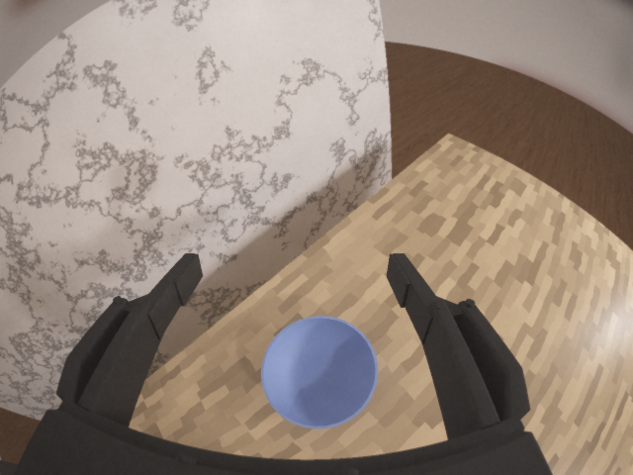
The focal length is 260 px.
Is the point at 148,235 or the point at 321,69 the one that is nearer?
the point at 148,235

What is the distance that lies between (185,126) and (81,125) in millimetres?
171

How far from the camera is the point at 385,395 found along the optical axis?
25.8 centimetres

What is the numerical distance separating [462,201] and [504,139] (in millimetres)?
1913

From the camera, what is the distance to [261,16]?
1.009ft

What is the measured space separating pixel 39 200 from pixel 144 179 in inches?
7.60

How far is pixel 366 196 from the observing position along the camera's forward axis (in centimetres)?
80.4

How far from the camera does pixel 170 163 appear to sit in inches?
14.43

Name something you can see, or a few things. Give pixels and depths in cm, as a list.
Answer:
- bowl (319, 372): 28.8 cm

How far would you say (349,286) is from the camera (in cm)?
35.7

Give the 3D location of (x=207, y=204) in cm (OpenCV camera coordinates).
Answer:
(-20.8, -6.3, 45.8)

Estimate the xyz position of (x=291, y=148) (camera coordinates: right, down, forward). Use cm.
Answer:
(-5.3, -18.5, 51.6)

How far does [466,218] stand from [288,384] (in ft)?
1.21

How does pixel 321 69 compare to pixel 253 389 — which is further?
pixel 321 69

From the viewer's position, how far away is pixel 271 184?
53.6 cm

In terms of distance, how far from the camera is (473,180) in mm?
427

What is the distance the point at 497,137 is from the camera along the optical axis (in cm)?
163.8
